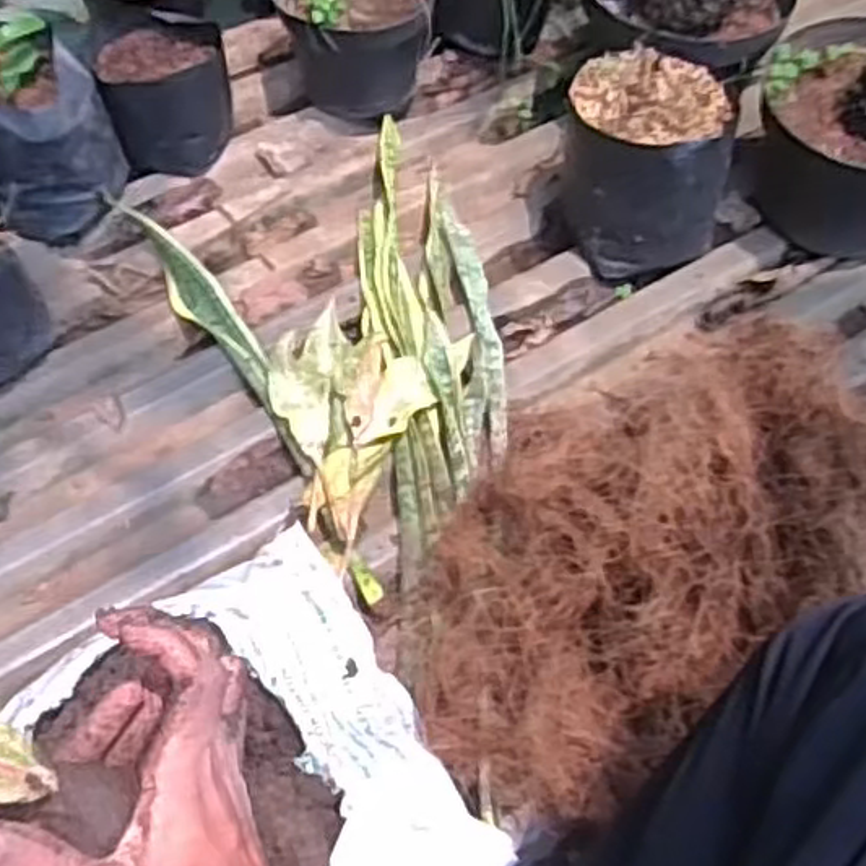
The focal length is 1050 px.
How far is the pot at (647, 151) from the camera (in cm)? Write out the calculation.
Edges: (644, 47), (644, 280)
Actual span ≈ 22.9 cm
Span in pixels = 280 - 47 = 233 px
Distance = focal length · actual span / span in pixels = 1050 · 22.9 / 233 = 103.2 cm
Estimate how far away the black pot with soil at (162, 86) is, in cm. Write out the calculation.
Edges: (163, 14), (163, 176)
Actual span ≈ 17.0 cm
Span in pixels = 176 - 14 = 162 px
Distance = focal length · actual span / span in pixels = 1050 · 17.0 / 162 = 110.2 cm
